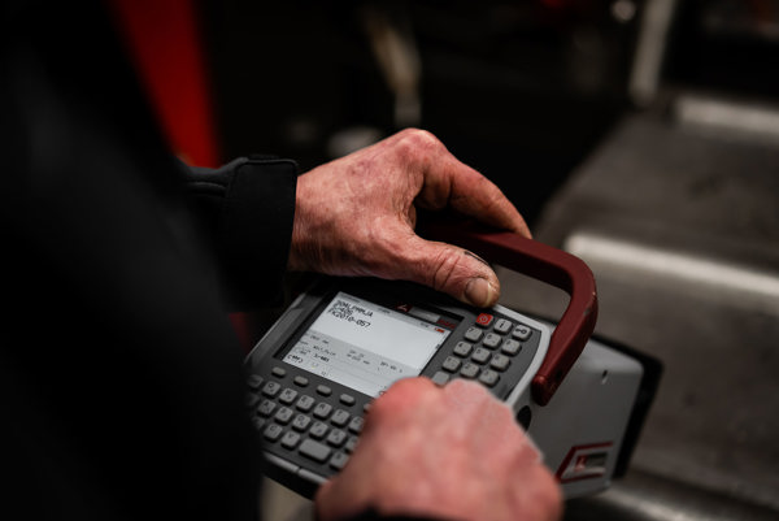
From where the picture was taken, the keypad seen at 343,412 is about 22 inches away.
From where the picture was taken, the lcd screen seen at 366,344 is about 23 inches away.
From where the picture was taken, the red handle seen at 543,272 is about 23 inches away.
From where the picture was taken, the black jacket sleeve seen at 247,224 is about 24 inches away.
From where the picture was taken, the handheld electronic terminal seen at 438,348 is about 23 inches away.
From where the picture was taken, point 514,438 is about 19 inches away.
